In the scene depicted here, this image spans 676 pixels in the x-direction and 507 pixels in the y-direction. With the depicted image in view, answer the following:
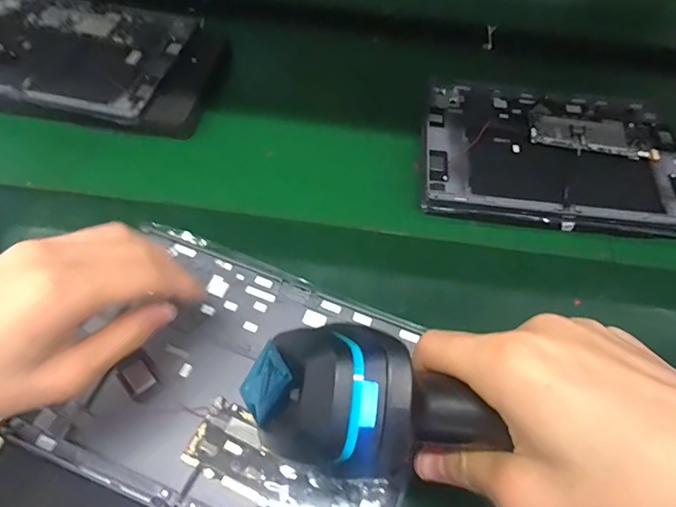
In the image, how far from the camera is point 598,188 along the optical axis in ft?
1.361

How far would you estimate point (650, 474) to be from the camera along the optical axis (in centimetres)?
14.0

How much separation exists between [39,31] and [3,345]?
1.496 feet

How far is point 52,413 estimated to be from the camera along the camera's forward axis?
304mm

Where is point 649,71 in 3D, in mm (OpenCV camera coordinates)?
(378, -221, 543)

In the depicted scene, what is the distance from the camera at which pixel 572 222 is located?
15.92 inches

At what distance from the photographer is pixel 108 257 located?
0.777 feet

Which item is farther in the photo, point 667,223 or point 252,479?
point 667,223

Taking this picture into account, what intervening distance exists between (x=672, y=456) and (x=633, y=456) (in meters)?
0.011

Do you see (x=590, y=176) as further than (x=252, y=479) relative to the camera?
Yes

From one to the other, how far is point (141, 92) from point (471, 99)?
1.113ft

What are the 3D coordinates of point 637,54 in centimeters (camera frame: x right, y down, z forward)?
(37.8, -25.0, 56.4)

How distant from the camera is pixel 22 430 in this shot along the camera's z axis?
0.972 feet

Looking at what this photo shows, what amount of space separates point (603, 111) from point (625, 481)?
43.2 centimetres

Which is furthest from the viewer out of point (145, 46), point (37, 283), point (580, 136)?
point (145, 46)

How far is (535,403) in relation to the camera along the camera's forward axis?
0.532 ft

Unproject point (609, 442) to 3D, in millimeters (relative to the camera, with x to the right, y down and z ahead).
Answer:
(90, 62, 148)

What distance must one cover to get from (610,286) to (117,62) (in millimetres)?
532

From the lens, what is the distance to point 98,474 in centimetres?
28.6

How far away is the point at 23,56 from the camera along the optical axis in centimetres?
49.7

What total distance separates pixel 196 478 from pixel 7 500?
11.4cm

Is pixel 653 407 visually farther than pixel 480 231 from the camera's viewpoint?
No

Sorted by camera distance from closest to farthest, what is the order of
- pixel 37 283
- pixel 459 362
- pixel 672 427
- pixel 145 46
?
pixel 672 427 < pixel 459 362 < pixel 37 283 < pixel 145 46
